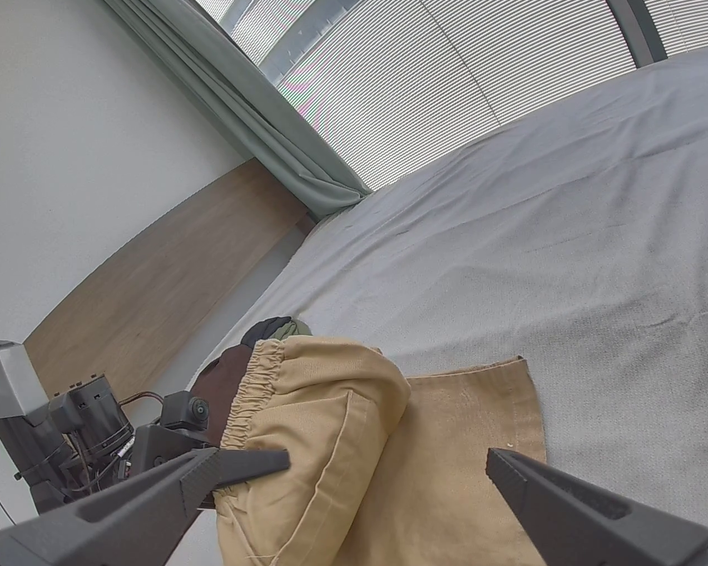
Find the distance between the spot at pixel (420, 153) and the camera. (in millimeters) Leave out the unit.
1169
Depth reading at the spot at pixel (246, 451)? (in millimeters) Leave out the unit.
153
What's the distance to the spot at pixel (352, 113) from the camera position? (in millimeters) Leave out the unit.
1149
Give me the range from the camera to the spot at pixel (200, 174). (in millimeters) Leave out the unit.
1169
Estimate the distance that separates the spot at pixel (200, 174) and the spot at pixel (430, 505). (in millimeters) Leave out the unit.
1404
